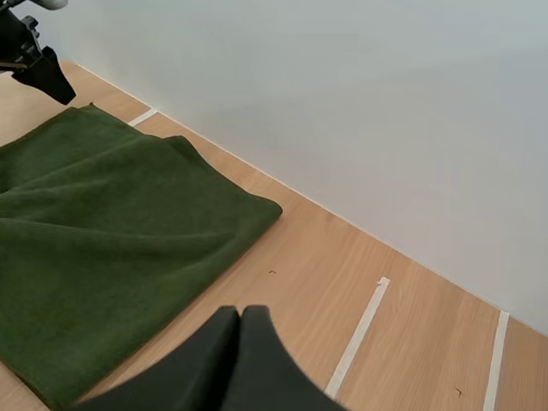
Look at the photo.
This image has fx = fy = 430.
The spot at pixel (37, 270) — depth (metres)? Roughly 0.458 metres.
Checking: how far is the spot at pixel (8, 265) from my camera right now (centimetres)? I'd estimate 44.7 centimetres.
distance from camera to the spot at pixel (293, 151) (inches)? Looks like 23.7 inches.
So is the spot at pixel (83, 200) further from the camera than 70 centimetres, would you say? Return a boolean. false
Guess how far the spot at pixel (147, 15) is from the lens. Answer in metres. About 0.602 metres from the camera.
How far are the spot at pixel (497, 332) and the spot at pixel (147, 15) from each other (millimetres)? Close to 641 millimetres.
